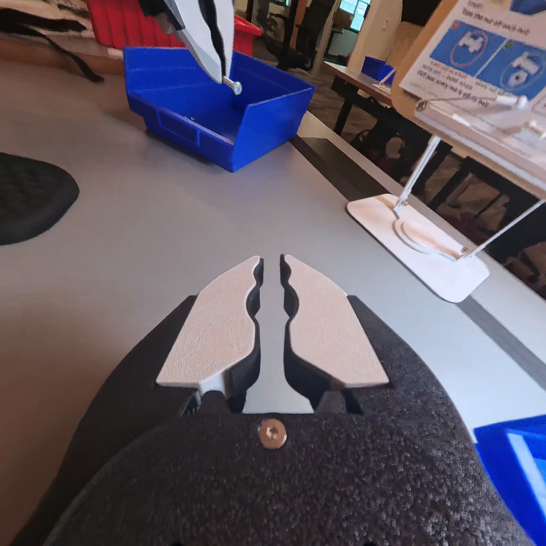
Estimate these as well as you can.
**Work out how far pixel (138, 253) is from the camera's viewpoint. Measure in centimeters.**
approx. 23.9 centimeters

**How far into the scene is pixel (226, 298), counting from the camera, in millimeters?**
approx. 94 millimeters

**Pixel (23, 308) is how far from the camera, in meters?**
approx. 0.181 meters

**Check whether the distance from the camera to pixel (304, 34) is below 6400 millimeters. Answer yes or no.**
yes

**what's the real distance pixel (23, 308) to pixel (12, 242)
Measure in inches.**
approx. 3.0 inches

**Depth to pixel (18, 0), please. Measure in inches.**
approx. 23.2 inches

